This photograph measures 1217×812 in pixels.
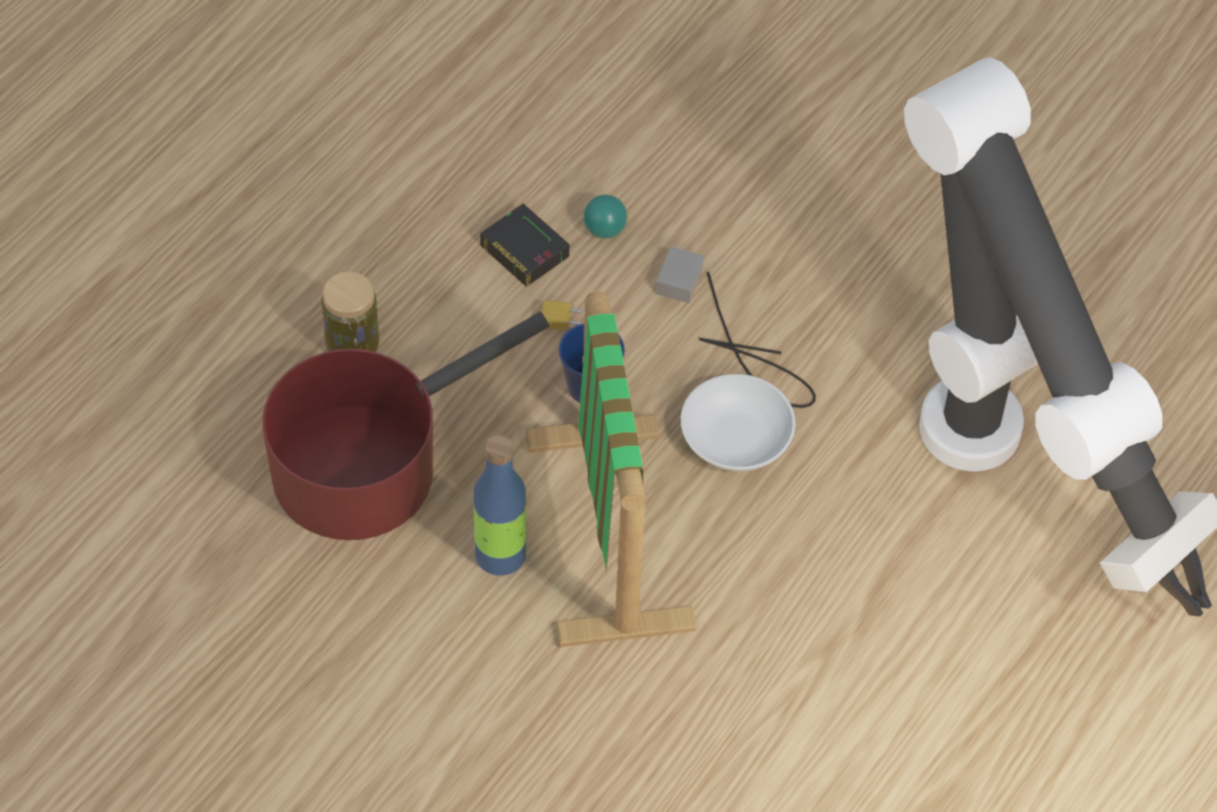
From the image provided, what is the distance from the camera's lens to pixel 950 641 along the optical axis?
11.341 feet

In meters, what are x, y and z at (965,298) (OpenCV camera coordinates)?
(0.408, -0.123, 3.395)

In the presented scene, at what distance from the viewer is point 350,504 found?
344.7cm

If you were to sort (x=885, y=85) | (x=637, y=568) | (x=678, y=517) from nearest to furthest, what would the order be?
1. (x=637, y=568)
2. (x=678, y=517)
3. (x=885, y=85)

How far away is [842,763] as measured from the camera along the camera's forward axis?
336.4 centimetres

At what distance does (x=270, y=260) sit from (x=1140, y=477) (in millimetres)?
1152

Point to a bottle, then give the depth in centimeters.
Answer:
[499,512], 337.8 centimeters

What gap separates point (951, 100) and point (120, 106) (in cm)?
121.5

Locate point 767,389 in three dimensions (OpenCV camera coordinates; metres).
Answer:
(0.194, -0.020, 3.616)

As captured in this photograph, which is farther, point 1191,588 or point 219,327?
point 219,327

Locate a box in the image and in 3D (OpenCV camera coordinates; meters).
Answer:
(525, 244), at (-0.105, -0.203, 3.736)

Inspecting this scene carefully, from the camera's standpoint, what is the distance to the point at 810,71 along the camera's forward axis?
394.4 cm

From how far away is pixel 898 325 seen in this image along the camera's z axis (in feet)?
12.18

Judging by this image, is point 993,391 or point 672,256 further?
point 672,256

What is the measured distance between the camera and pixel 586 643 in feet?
11.29

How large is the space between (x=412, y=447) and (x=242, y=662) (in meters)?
0.35

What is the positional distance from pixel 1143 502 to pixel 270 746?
1016 millimetres

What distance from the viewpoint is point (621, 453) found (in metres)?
3.24

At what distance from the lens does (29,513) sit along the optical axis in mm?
3527
